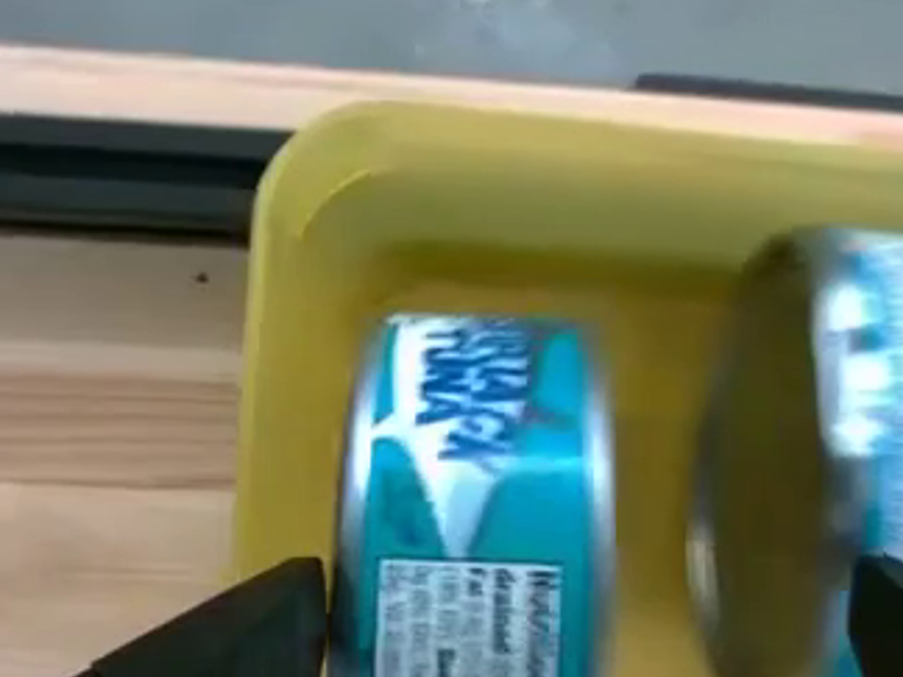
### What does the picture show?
Two blue-green tuna cans stand on their sides in a yellow bin on a wooden surface, with dark gripper fingers at the bottom edges.

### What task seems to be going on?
Picking or placing cans in a bin

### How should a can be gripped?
Firmly, by its two flat ends

